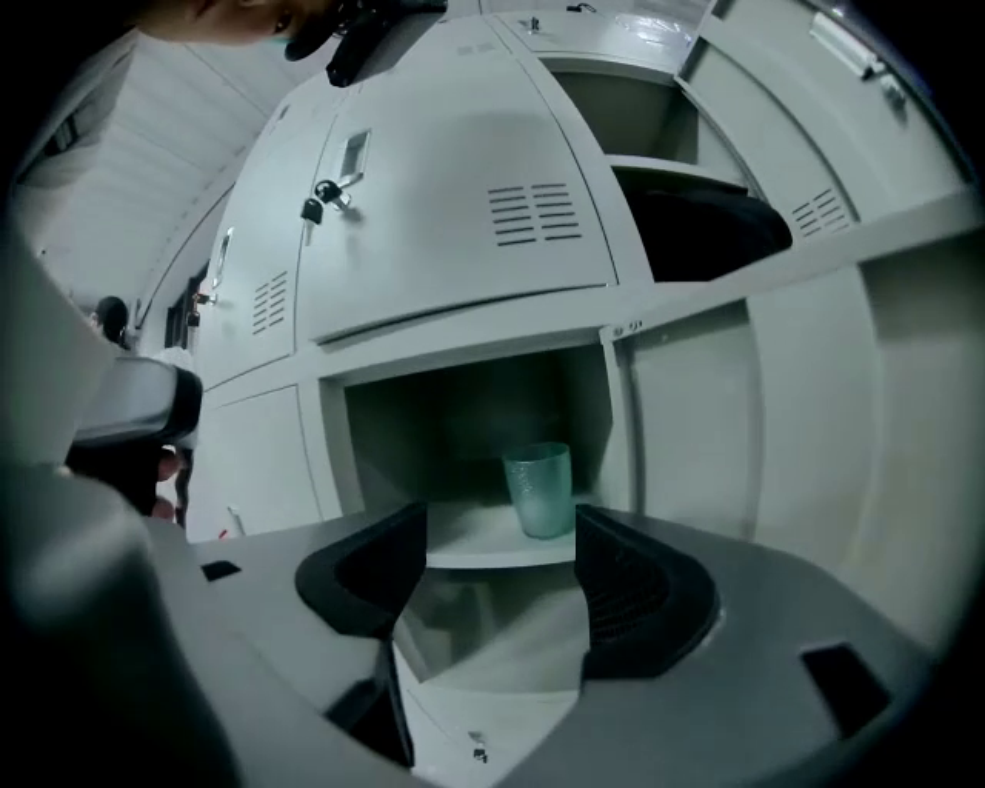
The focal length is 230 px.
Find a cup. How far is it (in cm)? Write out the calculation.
Position in the image: (542, 490)
Edge pixels: (510, 496), (571, 487)
Size in the image = √((571 − 510)² + (496 − 487)²) = 62 px
Real size ≈ 6.7 cm
Depth = focal length × real size / size in the image = 230 × 6.7 / 62 = 24.9 cm
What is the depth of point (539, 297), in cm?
15.1
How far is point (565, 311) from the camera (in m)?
0.15
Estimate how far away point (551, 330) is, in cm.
15.0
